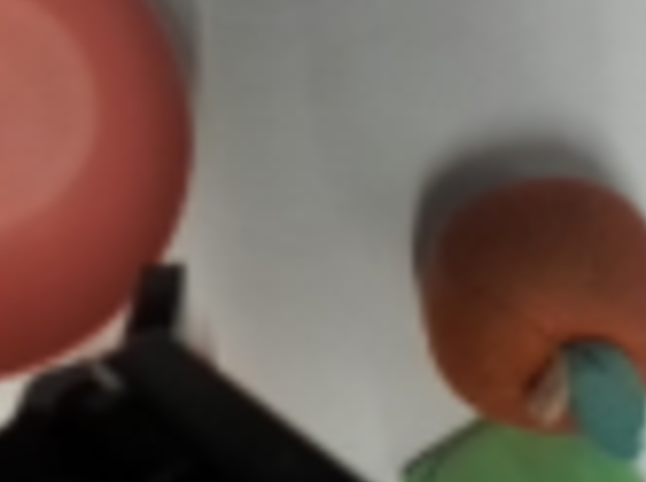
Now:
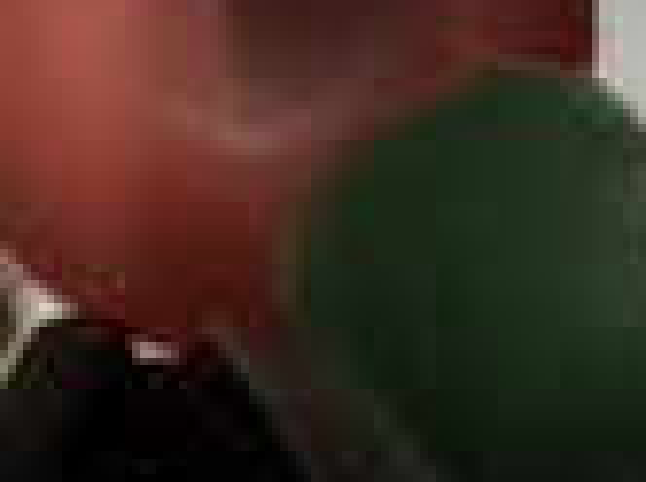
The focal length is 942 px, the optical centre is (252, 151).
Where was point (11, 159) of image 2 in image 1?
out of view
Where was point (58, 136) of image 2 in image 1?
out of view
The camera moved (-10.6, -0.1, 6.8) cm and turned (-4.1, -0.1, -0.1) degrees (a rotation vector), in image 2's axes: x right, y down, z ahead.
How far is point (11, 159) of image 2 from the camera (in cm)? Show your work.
Same point in image 1: out of view, so can't triangulate
Depth by eye ≈ 26.4 cm
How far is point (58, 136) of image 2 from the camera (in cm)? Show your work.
Same point in image 1: out of view, so can't triangulate
Depth by eye ≈ 28.2 cm
